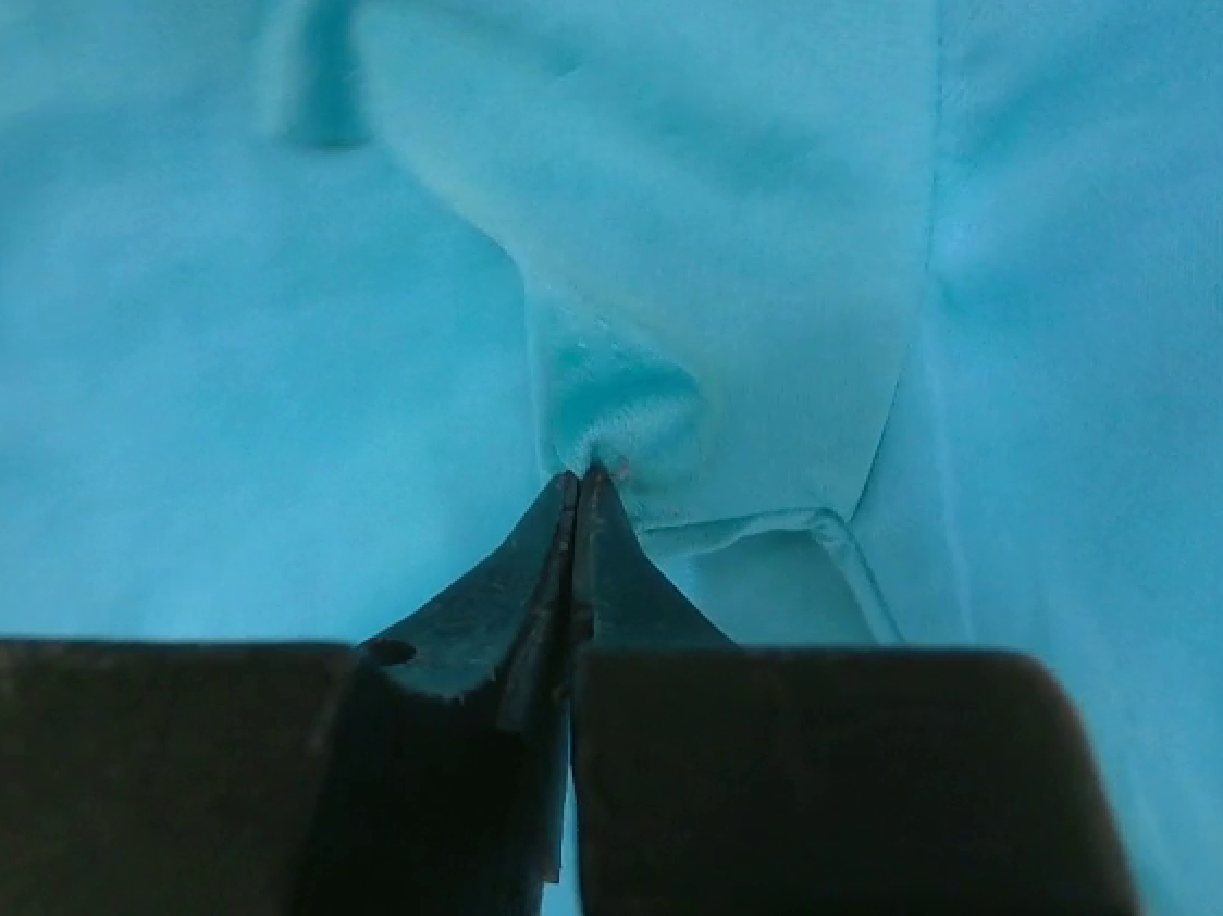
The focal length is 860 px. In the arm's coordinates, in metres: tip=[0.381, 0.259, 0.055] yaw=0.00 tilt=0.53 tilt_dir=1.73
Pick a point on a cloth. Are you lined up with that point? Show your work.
Cloth: pixel (843, 203)
Spot straight below the gripper: (596, 442)
Gap right in the picture ≈ 0.045 m
Gap up in the picture ≈ 0.046 m
Picture right, in the arm's axes = (cos(yaw), sin(yaw)) = (cos(0.00), sin(0.00)) = (1.000, 0.000)
Picture up, in the arm's axes = (-sin(yaw), cos(yaw)) = (0.000, 1.000)
Move = gap right × picture right + gap up × picture up = 0.045 × (1.000, 0.000) + 0.046 × (0.000, 1.000) = (0.045, 0.046) m
Target = tip + move = (0.381, 0.259) + (0.045, 0.046) = (0.426, 0.305) m
Length of the move = √(0.045² + 0.046²) = 0.064 m
Lined up (within 0.02 m)? 0.064 ≥ 0.02, so no
